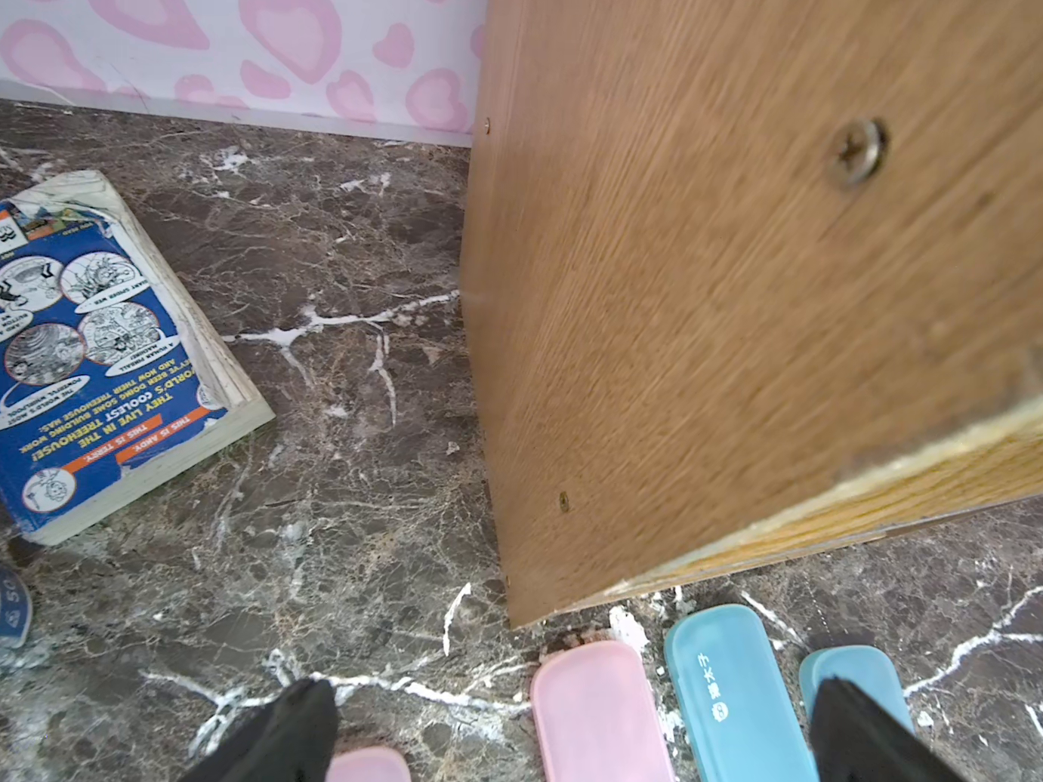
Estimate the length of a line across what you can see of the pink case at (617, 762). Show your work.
Real span ≈ 7.5 cm
Endpoints: (546, 776), (666, 753)
Span in pixels = sqrt((666 - 546)^2 + (776 - 753)^2) = 122 px
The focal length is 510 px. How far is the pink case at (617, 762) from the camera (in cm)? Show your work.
Depth = focal length * real span / span in pixels = 510 * 7.5 / 122 = 31.4 cm
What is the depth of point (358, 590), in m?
0.32
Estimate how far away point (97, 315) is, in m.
0.31
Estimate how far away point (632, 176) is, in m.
0.12
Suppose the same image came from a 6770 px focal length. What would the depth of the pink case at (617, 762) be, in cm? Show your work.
Depth = focal length * real span / span in pixels = 6770 * 7.5 / 122 = 416.2 cm
